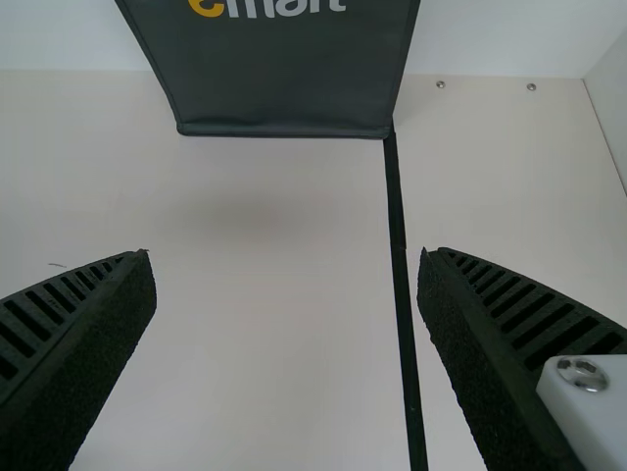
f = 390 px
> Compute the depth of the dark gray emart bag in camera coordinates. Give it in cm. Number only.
43.2
